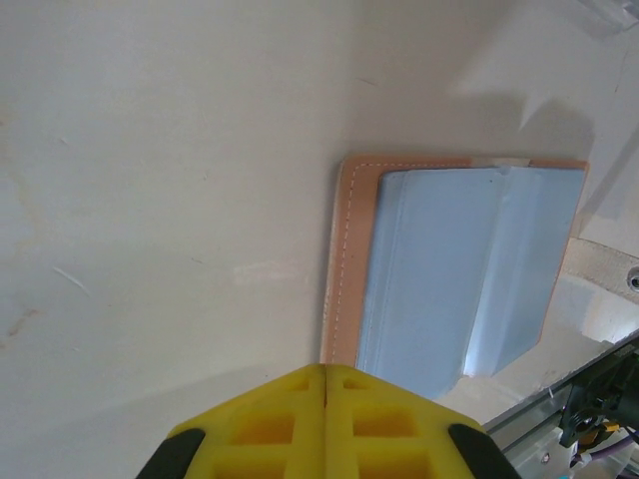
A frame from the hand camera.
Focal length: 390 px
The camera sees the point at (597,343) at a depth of 322 millimeters.
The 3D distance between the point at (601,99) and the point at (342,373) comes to 200 millimeters.
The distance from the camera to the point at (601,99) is 194 millimeters.
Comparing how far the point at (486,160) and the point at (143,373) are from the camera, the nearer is the point at (143,373).
